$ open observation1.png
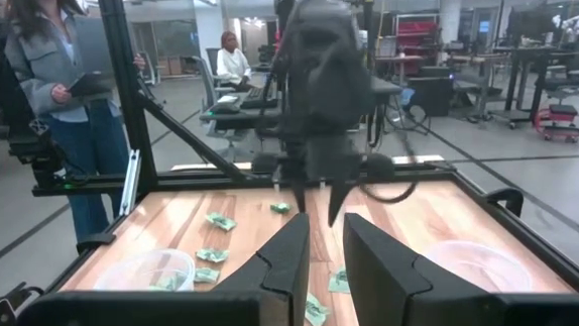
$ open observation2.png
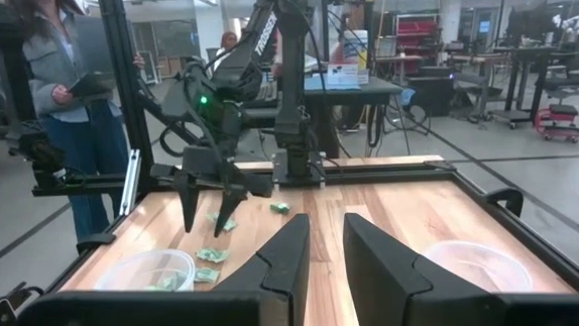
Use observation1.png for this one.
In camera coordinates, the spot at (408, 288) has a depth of 0.06 metres.
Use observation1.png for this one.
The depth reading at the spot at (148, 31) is 3.93 metres.
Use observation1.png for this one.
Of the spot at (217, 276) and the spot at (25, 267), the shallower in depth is the spot at (217, 276).
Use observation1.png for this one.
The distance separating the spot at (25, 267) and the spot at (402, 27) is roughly 4.29 metres.
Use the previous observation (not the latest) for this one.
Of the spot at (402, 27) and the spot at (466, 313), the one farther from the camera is the spot at (402, 27).
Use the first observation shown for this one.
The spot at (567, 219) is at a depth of 2.27 metres.
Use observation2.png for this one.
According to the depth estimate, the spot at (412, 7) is 3.93 metres from the camera.
